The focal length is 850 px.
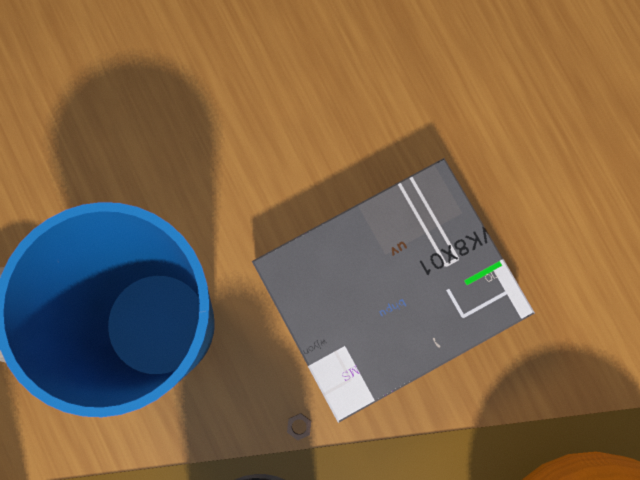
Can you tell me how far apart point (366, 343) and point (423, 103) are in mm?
115

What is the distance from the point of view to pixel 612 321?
367 mm

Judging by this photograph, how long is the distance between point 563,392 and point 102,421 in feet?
0.643

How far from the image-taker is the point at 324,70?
0.385 metres

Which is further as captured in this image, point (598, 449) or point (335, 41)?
point (335, 41)

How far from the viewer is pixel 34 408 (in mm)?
362

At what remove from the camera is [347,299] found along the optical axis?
341mm

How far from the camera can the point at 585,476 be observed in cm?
30.1

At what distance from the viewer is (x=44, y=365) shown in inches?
11.25

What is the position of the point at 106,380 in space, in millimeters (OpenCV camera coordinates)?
(-80, 53, 319)

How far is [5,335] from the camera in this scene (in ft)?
0.885

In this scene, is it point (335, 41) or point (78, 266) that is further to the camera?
point (335, 41)

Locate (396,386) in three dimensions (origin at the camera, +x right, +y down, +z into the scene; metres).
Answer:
(0.030, 0.058, 0.335)

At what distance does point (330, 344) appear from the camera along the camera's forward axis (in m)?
0.338

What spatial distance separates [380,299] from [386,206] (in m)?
0.038

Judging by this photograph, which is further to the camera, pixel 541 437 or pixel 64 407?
pixel 541 437

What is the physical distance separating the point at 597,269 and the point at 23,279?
9.30 inches
